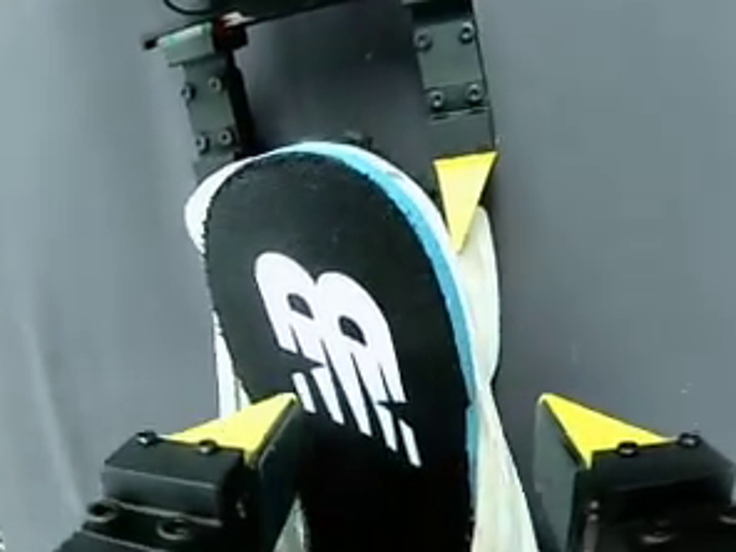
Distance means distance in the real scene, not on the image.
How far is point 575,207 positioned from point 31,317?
322 millimetres

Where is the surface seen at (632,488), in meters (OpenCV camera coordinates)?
(0.039, 0.034, 0.068)

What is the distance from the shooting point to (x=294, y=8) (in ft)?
0.505

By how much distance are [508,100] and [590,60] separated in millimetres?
42

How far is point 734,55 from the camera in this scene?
7.03 inches

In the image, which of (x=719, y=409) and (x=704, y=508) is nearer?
(x=704, y=508)

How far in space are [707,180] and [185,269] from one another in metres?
0.247

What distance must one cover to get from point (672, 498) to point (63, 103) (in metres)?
0.360

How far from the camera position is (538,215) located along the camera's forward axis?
20.6 cm

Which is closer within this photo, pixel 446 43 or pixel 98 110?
pixel 446 43

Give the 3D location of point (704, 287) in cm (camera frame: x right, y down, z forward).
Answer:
(13.9, 0.9, 18.5)

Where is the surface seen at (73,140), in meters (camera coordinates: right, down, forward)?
(-0.186, -0.077, 0.281)

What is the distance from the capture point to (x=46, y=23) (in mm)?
300

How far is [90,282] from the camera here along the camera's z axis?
272 millimetres

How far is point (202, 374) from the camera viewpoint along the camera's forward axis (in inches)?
9.80

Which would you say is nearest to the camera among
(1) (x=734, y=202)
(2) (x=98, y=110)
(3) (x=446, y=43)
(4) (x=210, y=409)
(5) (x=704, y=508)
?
(5) (x=704, y=508)

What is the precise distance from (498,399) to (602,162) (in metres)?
0.108

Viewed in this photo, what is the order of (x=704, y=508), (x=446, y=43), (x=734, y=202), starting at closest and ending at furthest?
(x=704, y=508) → (x=446, y=43) → (x=734, y=202)

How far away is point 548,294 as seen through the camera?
20.5 cm

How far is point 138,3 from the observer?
0.272 m

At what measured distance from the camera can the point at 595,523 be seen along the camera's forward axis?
0.070 m

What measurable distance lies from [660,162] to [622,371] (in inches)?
3.52

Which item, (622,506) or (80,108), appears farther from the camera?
(80,108)
